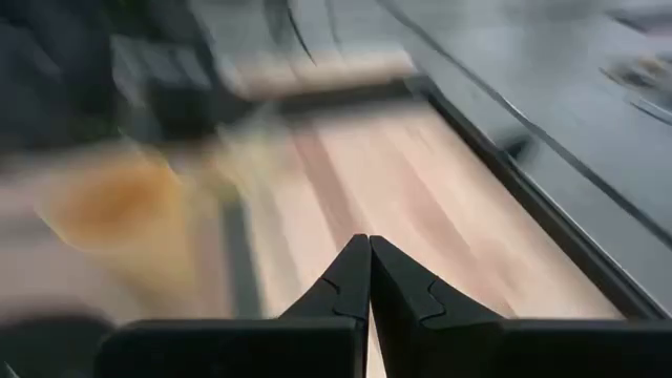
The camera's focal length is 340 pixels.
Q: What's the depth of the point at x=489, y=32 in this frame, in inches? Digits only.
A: 112.8
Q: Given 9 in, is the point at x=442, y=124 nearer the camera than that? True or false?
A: false
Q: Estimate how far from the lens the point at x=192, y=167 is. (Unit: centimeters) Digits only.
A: 39.5
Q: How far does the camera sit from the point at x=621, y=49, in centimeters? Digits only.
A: 278.1
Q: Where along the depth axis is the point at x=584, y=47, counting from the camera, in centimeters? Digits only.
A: 277.9
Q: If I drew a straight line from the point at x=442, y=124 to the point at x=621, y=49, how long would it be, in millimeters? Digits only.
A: 3354
